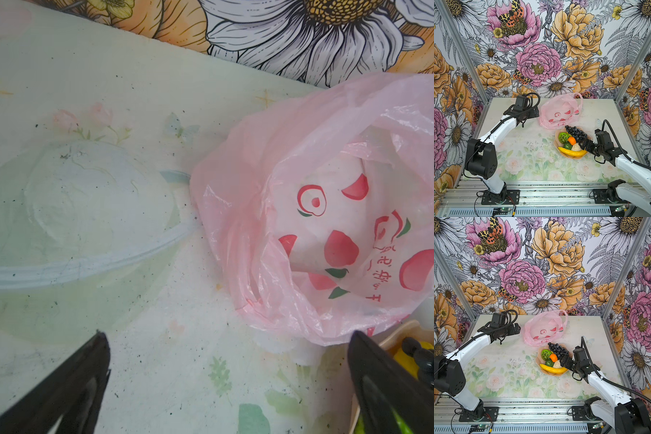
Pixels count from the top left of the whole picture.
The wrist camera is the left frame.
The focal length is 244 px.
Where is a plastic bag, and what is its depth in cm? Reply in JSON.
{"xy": [361, 209], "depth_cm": 37.3}
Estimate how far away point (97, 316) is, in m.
0.234
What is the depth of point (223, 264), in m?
0.248
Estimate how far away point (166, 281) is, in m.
0.261
